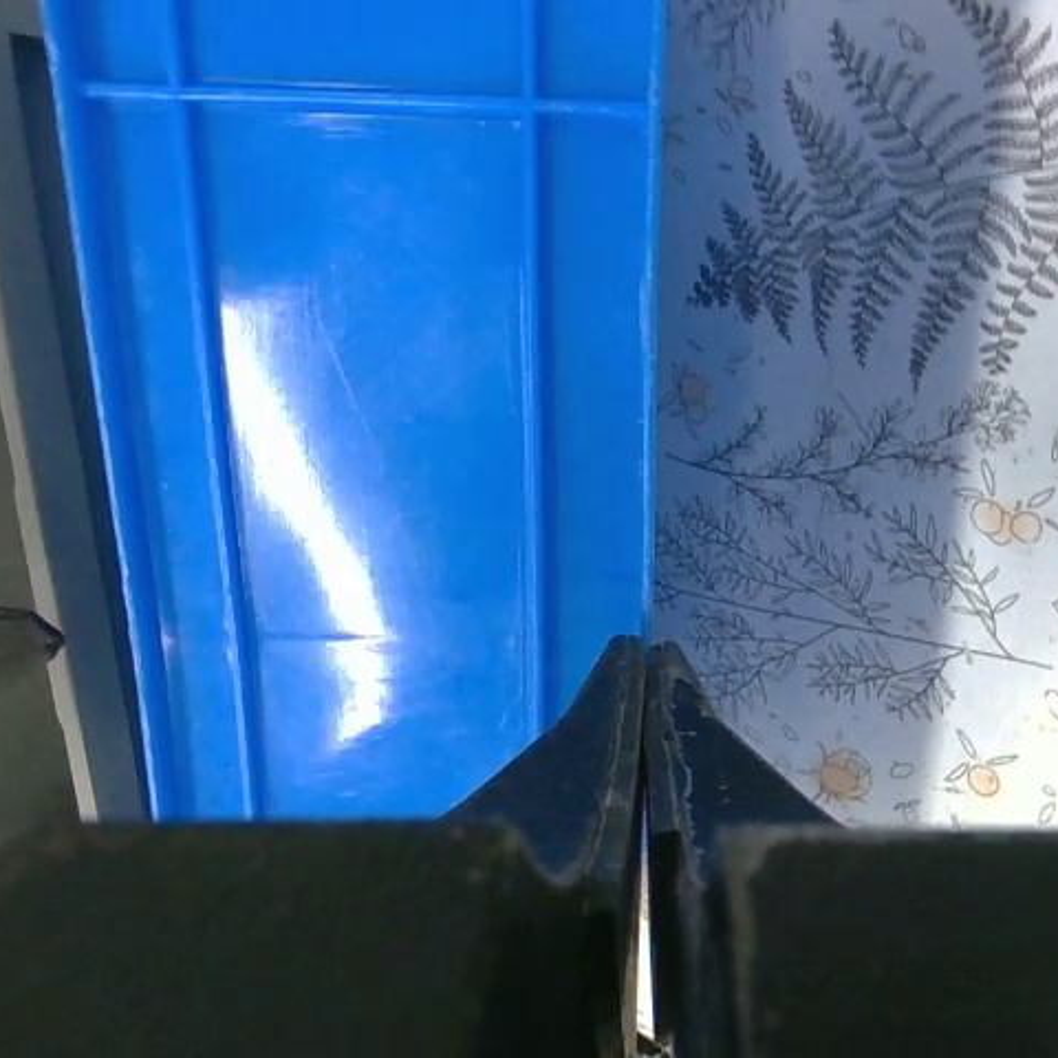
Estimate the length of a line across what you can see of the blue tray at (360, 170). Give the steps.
Real size ≈ 9.1 cm
Opposite edges: (100, 409), (653, 409)
Size in the image = 653 − 100 = 553 px
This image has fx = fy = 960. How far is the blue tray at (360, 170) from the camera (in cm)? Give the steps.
Depth = focal length × real size / size in the image = 960 × 9.1 / 553 = 15.8 cm
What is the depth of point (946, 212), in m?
0.249
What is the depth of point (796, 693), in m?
0.310
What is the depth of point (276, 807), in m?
0.185
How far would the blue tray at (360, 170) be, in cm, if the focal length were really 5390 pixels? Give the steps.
Depth = focal length × real size / size in the image = 5390 × 9.1 / 553 = 88.7 cm
